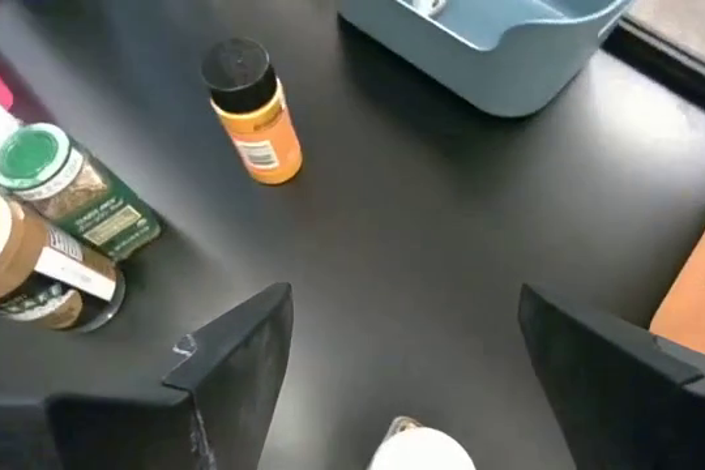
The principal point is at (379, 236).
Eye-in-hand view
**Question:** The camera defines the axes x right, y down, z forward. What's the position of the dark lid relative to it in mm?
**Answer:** (-85, -98, 258)

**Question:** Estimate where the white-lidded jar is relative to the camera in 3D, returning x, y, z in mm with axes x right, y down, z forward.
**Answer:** (19, 91, 177)

